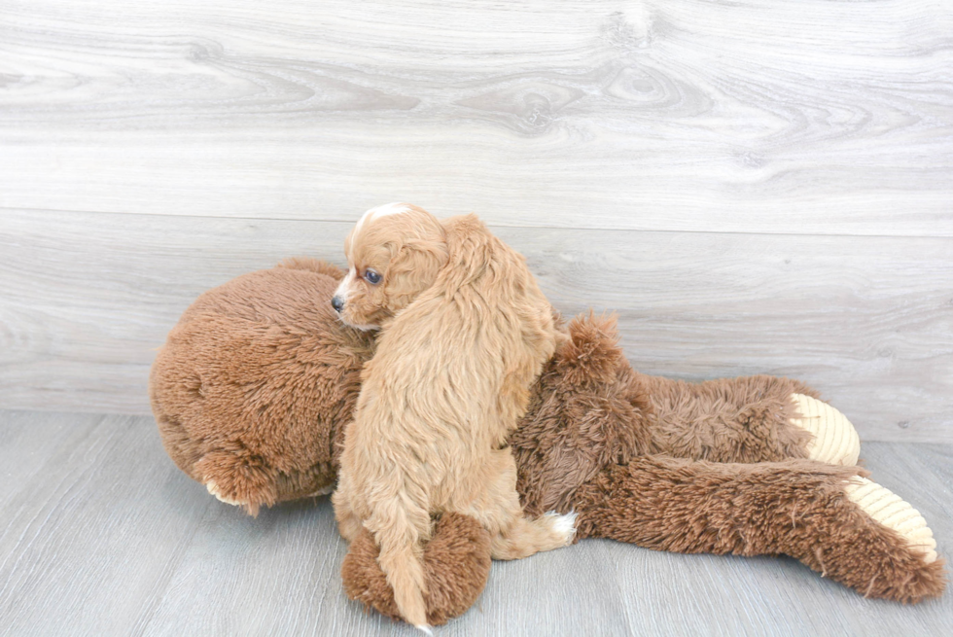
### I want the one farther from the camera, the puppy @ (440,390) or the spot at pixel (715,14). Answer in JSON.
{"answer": "spot at pixel (715,14)"}

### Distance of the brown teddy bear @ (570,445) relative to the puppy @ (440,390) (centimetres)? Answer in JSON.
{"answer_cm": 14.2}

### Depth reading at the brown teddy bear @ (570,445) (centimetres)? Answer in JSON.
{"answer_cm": 70.4}

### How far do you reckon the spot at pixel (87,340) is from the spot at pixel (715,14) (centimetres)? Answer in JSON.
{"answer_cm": 69.8}

